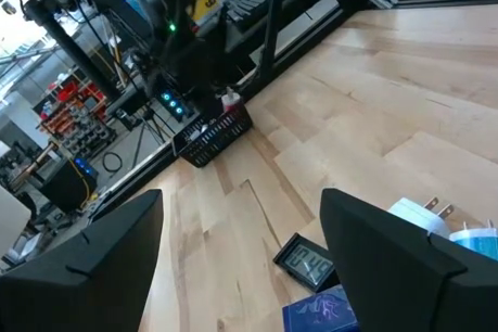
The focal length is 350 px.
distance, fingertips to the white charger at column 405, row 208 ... 0.186 m
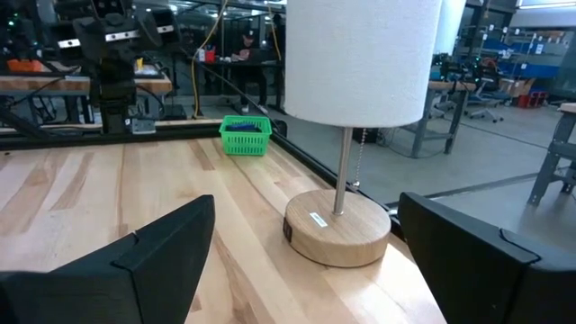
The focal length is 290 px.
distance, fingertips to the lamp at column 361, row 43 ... 0.194 m
